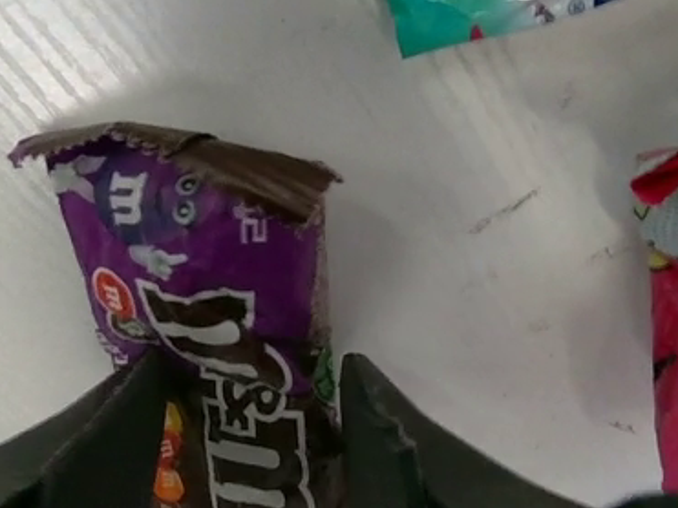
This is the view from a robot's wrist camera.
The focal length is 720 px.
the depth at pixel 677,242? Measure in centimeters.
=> 12.4 centimeters
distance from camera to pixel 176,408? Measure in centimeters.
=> 12.2 centimeters
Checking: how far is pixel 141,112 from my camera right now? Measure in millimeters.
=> 130 millimeters
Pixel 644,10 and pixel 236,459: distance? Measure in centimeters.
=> 10.9 centimeters
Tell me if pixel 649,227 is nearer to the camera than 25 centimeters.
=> Yes
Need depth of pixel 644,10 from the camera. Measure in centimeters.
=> 13.0 centimeters
